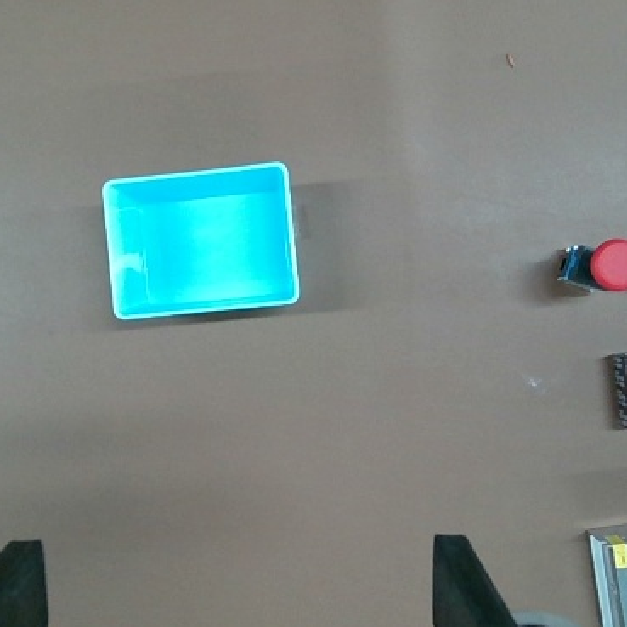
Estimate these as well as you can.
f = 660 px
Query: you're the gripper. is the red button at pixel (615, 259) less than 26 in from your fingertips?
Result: Yes
